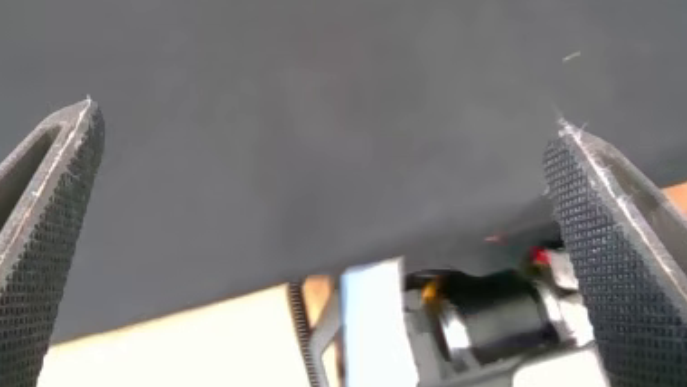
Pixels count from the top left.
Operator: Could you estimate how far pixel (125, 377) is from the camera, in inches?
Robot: ~14.3 inches
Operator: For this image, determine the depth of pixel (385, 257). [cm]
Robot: ~38.9 centimeters
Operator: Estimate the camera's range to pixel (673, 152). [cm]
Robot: ~42.2 centimeters
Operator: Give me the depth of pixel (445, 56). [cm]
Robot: ~41.3 centimeters
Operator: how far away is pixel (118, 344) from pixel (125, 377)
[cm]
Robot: ~2.1 centimeters
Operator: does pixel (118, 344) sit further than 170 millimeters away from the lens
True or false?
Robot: true
